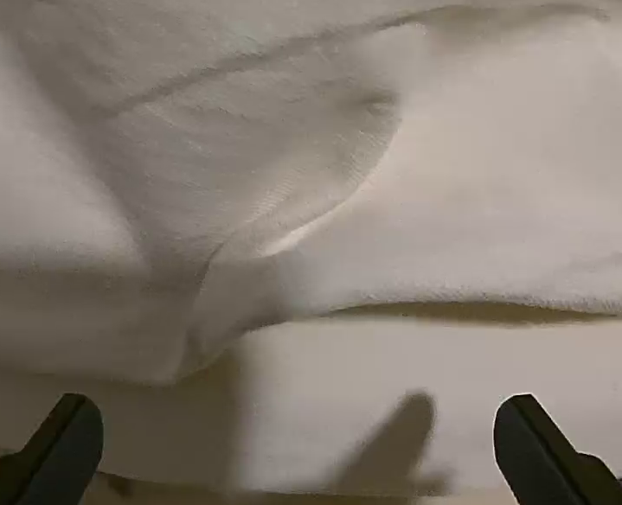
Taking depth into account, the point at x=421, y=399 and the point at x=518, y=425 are 4.4 centimetres apart.
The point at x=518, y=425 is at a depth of 10.3 centimetres.
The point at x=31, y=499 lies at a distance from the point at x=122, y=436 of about 6.7 centimetres.
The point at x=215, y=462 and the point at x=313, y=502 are 4.2 centimetres apart.
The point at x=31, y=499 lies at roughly 7.6 centimetres from the camera.
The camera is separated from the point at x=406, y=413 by 14.6 centimetres.
